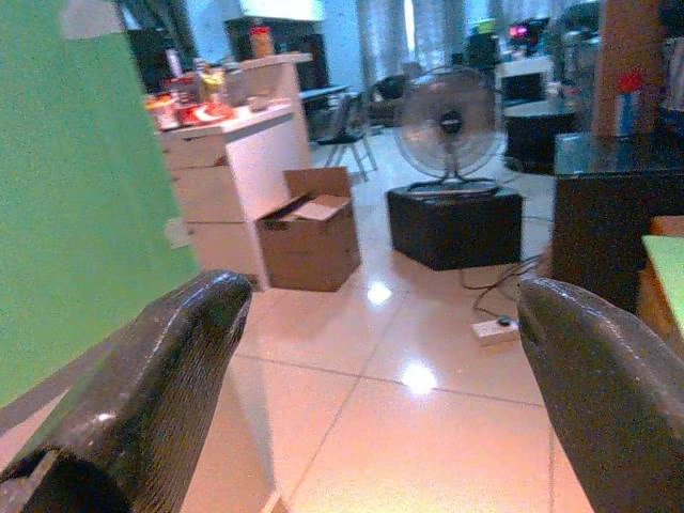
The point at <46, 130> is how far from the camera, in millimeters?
468 millimeters
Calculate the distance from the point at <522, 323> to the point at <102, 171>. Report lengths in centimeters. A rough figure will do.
55 centimeters
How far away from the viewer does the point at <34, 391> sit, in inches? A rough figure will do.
18 inches
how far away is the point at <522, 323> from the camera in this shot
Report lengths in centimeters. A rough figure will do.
10 centimeters
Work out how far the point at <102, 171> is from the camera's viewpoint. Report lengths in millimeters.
525 millimeters
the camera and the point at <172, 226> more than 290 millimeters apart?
Yep
